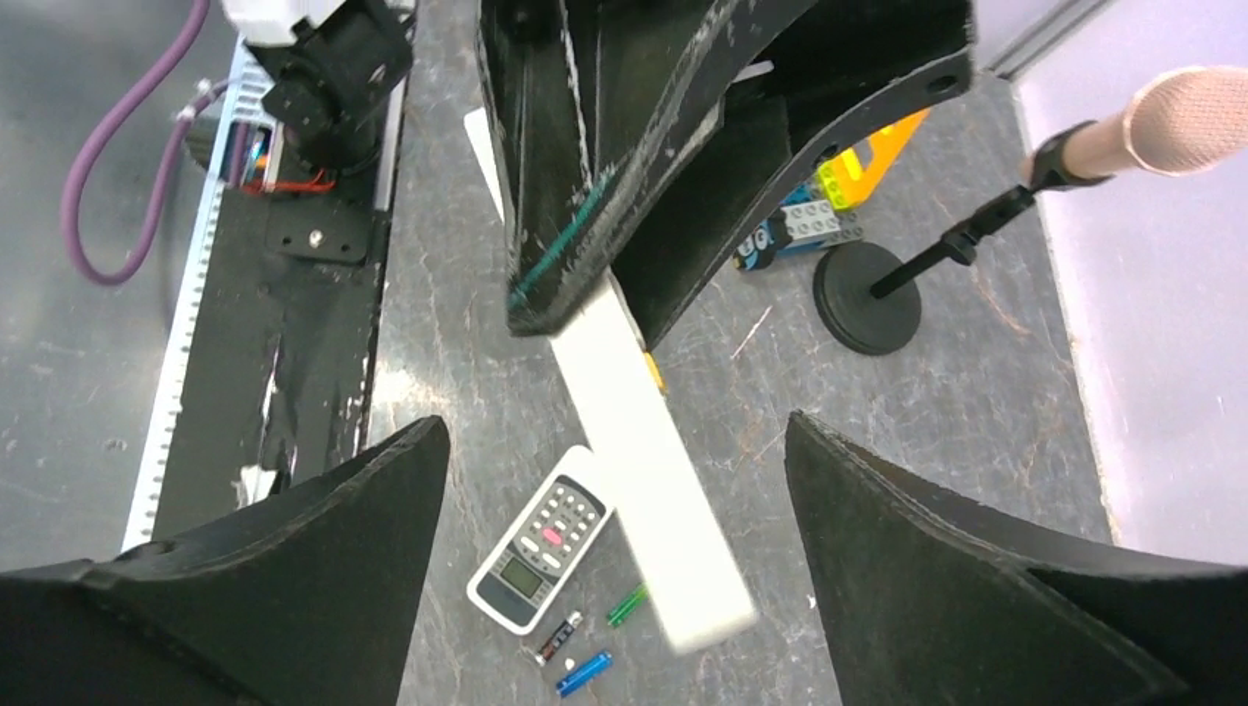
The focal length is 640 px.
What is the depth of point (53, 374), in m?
0.402
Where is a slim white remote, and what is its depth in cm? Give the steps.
Location: (521, 574)
Edges: (518, 518), (579, 562)
Size in the image = √((579 - 518)² + (562 - 518)²) = 75 px
Real size ≈ 5.4 cm
Depth = focal length × real size / size in the image = 640 × 5.4 / 75 = 46.1 cm
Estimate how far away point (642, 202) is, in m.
0.137
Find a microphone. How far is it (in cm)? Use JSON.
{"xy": [1176, 131], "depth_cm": 29.3}
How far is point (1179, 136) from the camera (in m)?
0.292
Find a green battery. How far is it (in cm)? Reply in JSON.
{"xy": [617, 617], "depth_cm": 45.7}
